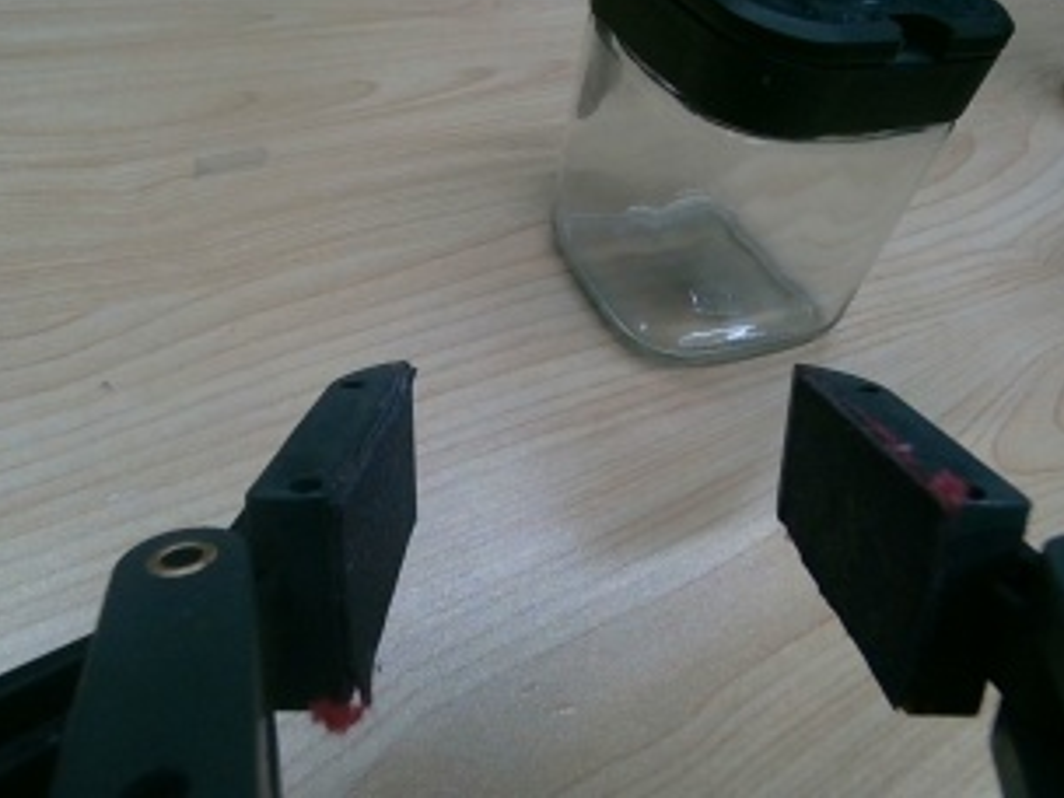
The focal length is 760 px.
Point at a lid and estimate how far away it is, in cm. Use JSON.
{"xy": [803, 47], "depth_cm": 14.0}
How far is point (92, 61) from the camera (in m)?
0.256
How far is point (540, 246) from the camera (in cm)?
22.2
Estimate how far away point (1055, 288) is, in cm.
25.0
